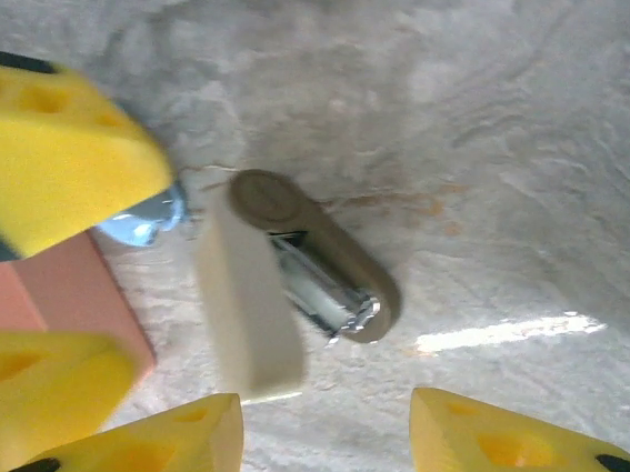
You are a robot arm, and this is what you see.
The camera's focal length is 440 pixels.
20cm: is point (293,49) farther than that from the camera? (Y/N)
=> N
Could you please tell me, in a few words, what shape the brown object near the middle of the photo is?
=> Elongated with rounded ends
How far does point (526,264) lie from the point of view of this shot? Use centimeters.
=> 10.7cm
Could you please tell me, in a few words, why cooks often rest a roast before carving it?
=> To help it keep its juices
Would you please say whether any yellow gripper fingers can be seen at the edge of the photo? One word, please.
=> Yes
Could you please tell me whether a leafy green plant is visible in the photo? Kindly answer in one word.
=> No
